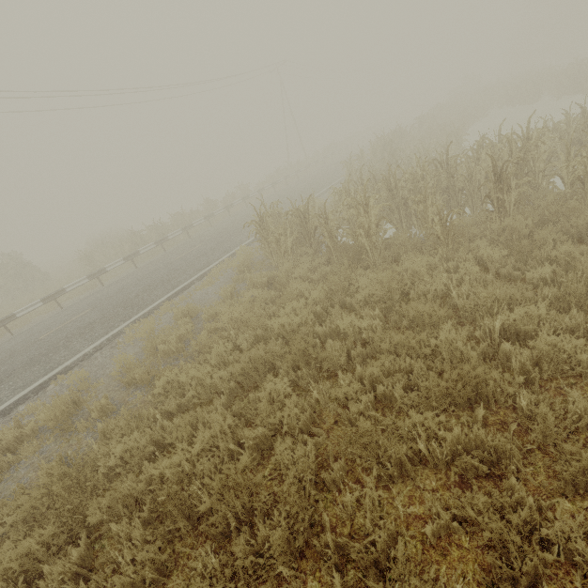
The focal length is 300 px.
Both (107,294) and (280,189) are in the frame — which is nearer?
(107,294)

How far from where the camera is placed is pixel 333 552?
2428mm

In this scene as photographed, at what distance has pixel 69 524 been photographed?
3580mm

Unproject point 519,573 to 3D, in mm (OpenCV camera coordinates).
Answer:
(1482, 1832, 1982)

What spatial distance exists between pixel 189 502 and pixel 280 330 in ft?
9.36

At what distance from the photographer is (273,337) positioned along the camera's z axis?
545cm

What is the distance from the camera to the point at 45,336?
10.1 m

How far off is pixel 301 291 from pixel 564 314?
13.9ft

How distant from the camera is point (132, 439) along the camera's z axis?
13.7 ft

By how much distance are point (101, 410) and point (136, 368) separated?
1178 mm

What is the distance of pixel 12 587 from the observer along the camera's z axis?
3137 millimetres

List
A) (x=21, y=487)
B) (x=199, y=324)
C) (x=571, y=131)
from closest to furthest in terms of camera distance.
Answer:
(x=21, y=487)
(x=199, y=324)
(x=571, y=131)

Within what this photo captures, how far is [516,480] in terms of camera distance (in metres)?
2.66

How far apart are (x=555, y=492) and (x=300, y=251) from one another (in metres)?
6.91

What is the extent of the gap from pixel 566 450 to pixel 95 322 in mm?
11239

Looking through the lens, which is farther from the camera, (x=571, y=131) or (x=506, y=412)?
(x=571, y=131)

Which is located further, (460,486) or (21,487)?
(21,487)

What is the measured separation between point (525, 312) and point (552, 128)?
8178mm

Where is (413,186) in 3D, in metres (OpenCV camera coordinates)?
(3.19, -2.88, 7.99)

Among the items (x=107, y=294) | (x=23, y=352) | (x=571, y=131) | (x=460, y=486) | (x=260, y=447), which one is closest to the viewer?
(x=460, y=486)
